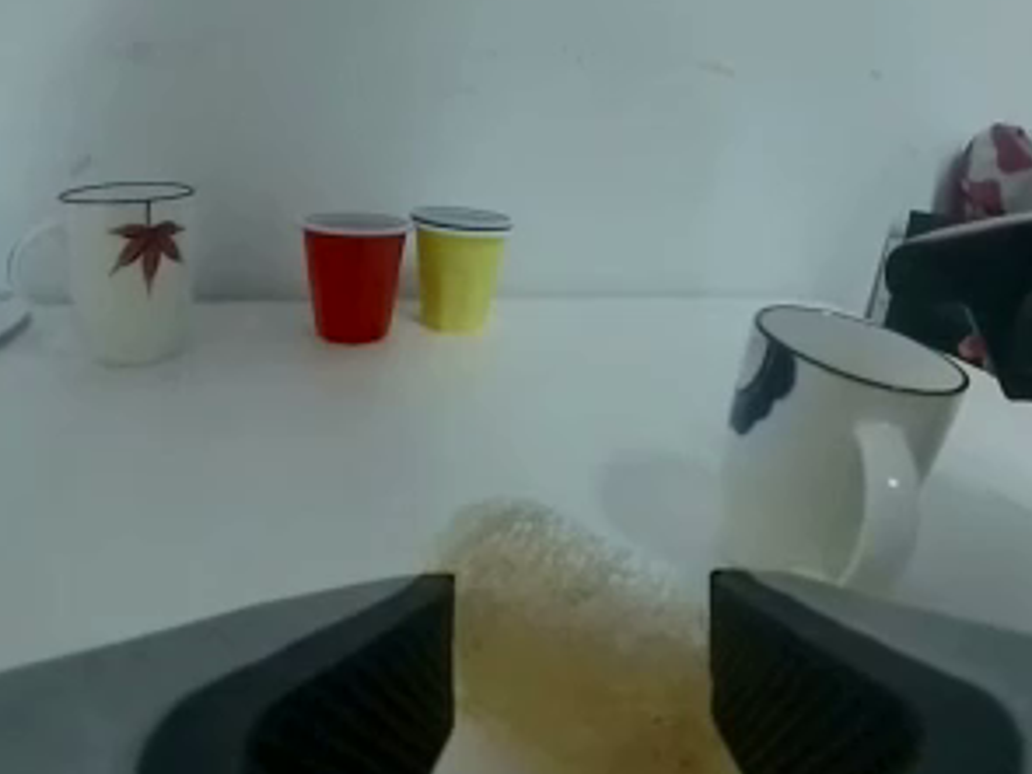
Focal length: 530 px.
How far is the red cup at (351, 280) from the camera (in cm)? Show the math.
Real size ≈ 6.1 cm
Endpoints: (306, 280), (400, 280)
Size in pixels = 400 - 306 = 94 px
Depth = focal length · real size / size in pixels = 530 · 6.1 / 94 = 34.4 cm
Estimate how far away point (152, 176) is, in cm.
31.5
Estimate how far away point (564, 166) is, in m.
0.466
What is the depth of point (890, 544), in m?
0.131
